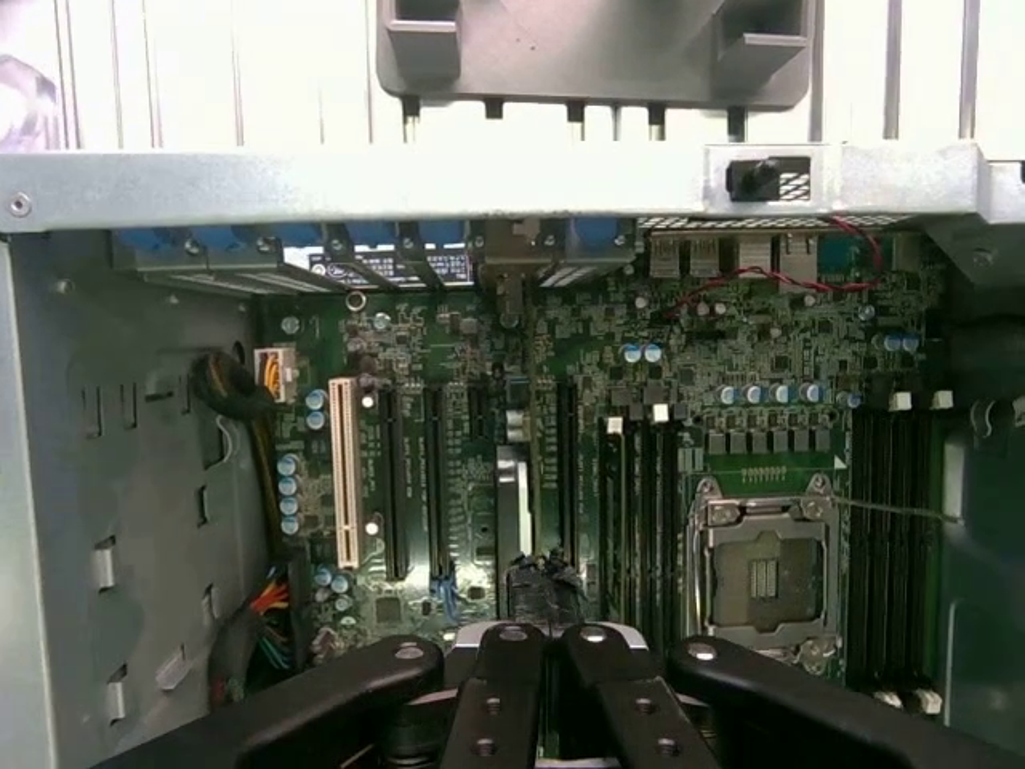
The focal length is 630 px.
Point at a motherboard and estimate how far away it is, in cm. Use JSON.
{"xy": [643, 449], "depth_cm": 29.6}
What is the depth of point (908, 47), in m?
0.310
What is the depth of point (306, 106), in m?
0.295
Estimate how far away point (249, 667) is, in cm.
25.1
